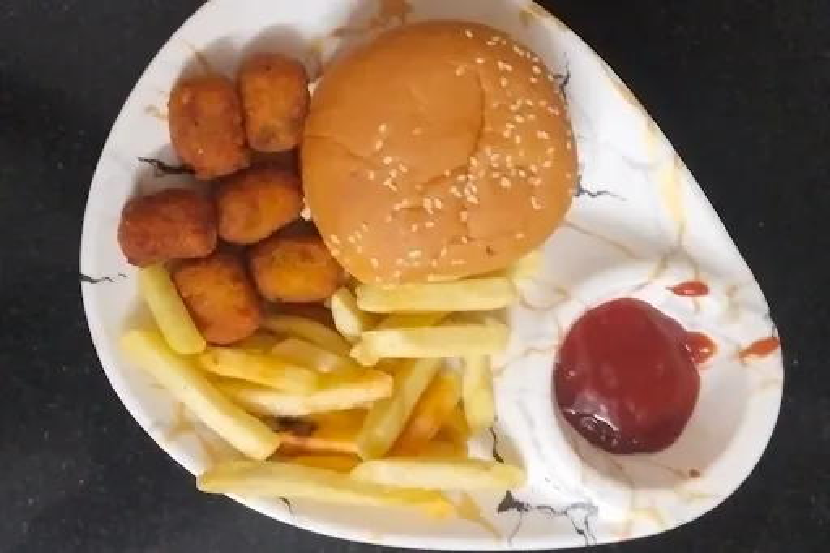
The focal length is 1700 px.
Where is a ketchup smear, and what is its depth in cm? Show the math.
Pixel: (629, 377)
Endpoints: (602, 448), (655, 308)
Span in the image = √((655 - 602)² + (448 - 308)²) = 150 px
Physical span ≈ 5.7 cm
Depth = focal length × physical span / span in the image = 1700 × 5.7 / 150 = 64.6 cm
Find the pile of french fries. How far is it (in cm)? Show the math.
Pixel: (342, 393)
Endpoints: (125, 354), (492, 396)
Span in the image = √((492 - 125)² + (396 - 354)²) = 369 px
Physical span ≈ 13.4 cm
Depth = focal length × physical span / span in the image = 1700 × 13.4 / 369 = 61.7 cm
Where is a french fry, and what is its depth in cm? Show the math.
Pixel: (316, 487)
Endpoints: (203, 474), (449, 503)
Span in the image = √((449 - 203)² + (503 - 474)²) = 248 px
Physical span ≈ 9.0 cm
Depth = focal length × physical span / span in the image = 1700 × 9.0 / 248 = 61.7 cm
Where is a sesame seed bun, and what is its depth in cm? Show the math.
Pixel: (436, 154)
Endpoints: (310, 206), (563, 102)
Span in the image = √((563 - 310)² + (206 - 102)²) = 274 px
Physical span ≈ 9.6 cm
Depth = focal length × physical span / span in the image = 1700 × 9.6 / 274 = 59.6 cm
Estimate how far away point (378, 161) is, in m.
0.59
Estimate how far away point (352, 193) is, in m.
0.59
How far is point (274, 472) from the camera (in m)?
0.61
